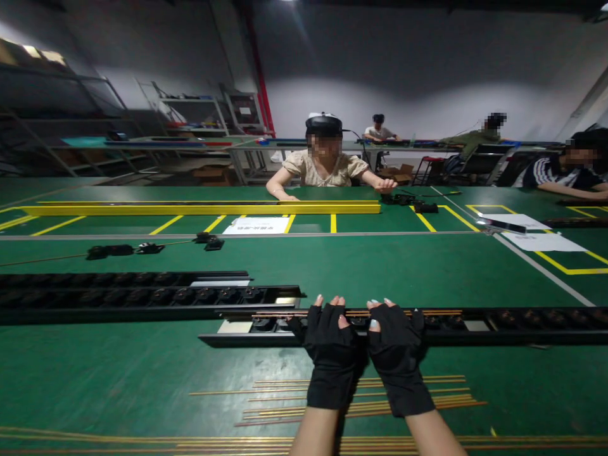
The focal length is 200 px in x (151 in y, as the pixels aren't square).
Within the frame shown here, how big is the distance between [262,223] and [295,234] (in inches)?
6.43

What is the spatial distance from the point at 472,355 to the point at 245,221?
2.783 feet

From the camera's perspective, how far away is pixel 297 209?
2.815 ft

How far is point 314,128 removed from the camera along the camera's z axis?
3.120 ft

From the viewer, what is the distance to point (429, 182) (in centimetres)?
321.7

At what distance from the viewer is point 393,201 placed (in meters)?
0.944

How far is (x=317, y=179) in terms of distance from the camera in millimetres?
1213

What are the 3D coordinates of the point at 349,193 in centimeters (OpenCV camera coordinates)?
(26.1, -26.8, 111.0)

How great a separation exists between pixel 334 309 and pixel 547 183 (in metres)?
1.728

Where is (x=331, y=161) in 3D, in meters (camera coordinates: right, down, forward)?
(0.163, -0.514, 1.136)

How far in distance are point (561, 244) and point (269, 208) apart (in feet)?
3.622

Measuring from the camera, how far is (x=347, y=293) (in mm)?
468

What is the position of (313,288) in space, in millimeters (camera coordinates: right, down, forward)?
(25, 200, 502)

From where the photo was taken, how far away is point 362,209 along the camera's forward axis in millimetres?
818

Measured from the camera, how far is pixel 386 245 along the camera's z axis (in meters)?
0.617

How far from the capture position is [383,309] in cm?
32.3
